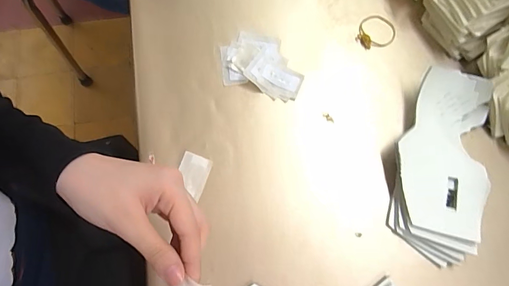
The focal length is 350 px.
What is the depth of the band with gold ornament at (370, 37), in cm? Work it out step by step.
Opposite edges: (356, 34), (396, 34)
Physical size ≈ 5.0 cm
Apparent size = 396 - 356 = 40 px
Depth = focal length · physical size / apparent size = 350 · 5.0 / 40 = 43.8 cm
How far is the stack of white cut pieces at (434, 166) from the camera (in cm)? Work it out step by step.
Opposite edges: (457, 70), (431, 263)
Physical size ≈ 21.3 cm
Apparent size = √((457 - 431)² + (263 - 70)²) = 195 px
Depth = focal length · physical size / apparent size = 350 · 21.3 / 195 = 38.2 cm
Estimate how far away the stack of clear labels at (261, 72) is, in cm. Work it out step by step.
Opposite edges: (220, 52), (303, 79)
Physical size ≈ 10.7 cm
Apparent size = √((303 - 220)² + (79 - 52)²) = 87 px
Depth = focal length · physical size / apparent size = 350 · 10.7 / 87 = 43.0 cm
